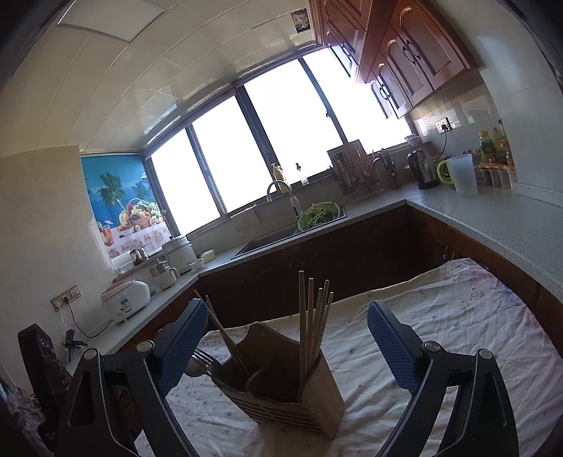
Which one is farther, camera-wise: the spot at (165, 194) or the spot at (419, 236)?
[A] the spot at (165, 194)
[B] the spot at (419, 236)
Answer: A
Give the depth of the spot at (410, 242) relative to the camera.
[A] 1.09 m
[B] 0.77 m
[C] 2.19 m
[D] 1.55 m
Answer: A
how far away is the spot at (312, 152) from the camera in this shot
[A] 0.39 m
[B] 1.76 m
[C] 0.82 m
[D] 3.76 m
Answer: B
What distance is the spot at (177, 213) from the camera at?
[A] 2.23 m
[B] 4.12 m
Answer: A
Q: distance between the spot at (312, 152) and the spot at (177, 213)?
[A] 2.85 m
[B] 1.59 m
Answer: B
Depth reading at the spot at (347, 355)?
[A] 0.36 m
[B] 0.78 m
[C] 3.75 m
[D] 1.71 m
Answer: A
